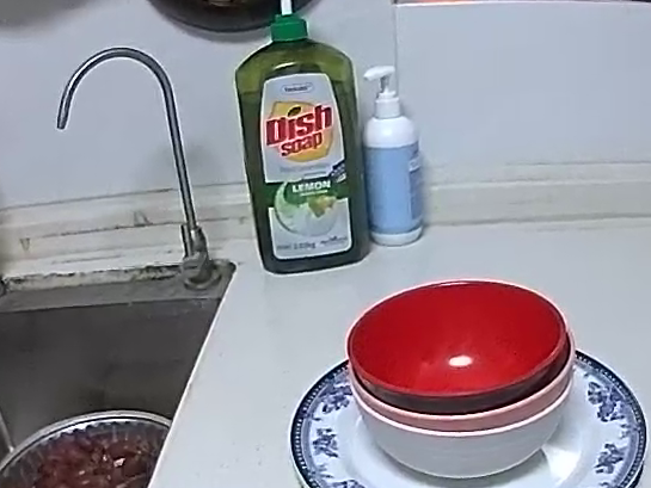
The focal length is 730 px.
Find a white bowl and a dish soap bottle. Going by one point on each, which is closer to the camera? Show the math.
White bowl: pixel (452, 456), depth ≈ 36.6 cm
Dish soap bottle: pixel (299, 85), depth ≈ 60.9 cm
Comparison: 36.6 < 60.9
Answer: white bowl
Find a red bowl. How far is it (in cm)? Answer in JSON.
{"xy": [452, 348], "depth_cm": 43.5}
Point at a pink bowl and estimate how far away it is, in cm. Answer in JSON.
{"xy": [558, 387], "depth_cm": 36.4}
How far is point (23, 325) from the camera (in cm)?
71.1
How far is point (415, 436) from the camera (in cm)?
36.3
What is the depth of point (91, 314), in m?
0.706
